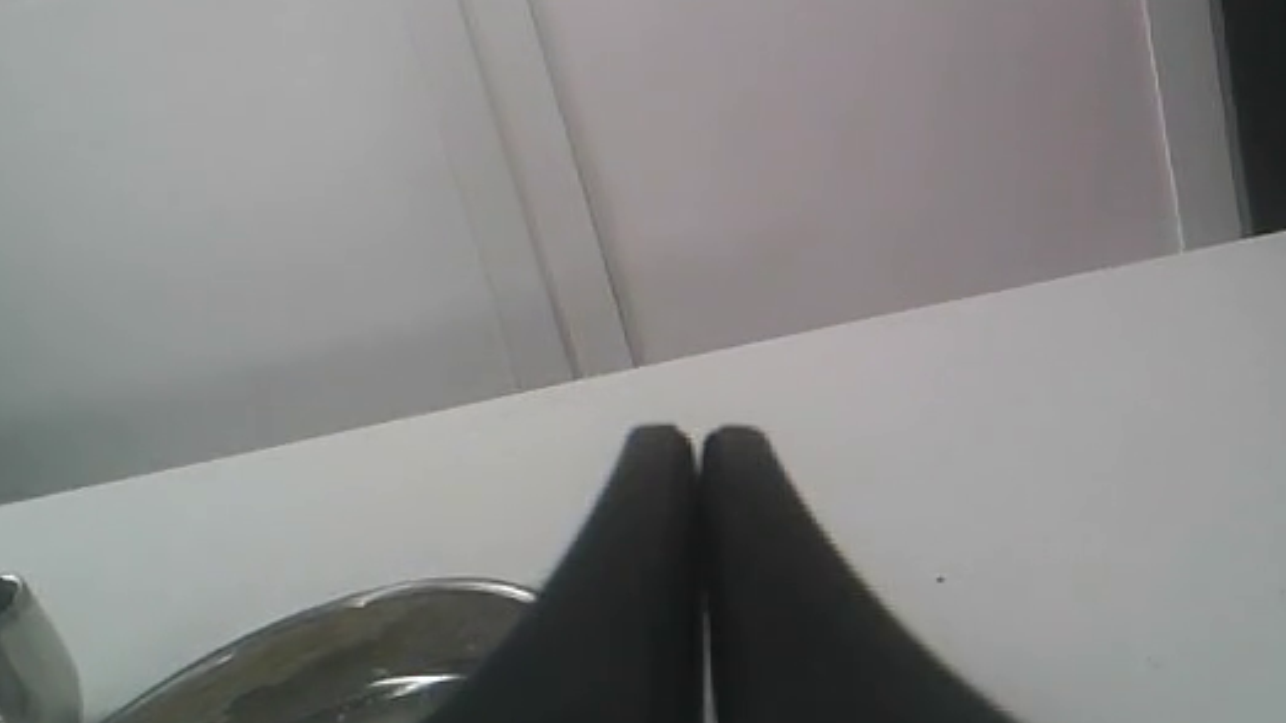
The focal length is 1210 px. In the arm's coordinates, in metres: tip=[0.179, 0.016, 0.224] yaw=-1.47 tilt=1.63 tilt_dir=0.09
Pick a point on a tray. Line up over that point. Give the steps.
Tray: at (271, 721)
Spot straight below the gripper: below the image
Error right in the image ≈ -0.217 m
Error up in the image ≈ 0.302 m
Image right, in the arm's axes = (cos(yaw), sin(yaw)) = (cos(-1.47), sin(-1.47)) = (0.101, -0.995)
Image up, in the arm's axes = (-sin(yaw), cos(yaw)) = (0.995, 0.101)
Move = error right × image right + error up × image up = -0.217 × (0.101, -0.995) + 0.302 × (0.995, 0.101) = (0.279, 0.246) m
Target = tip + move = (0.179, 0.016) + (0.279, 0.246) = (0.458, 0.262) m
Length of the move = √(0.279² + 0.246²) = 0.372 m
Lined up to begin with (within 0.02 m)? 0.372 ≥ 0.02, so no
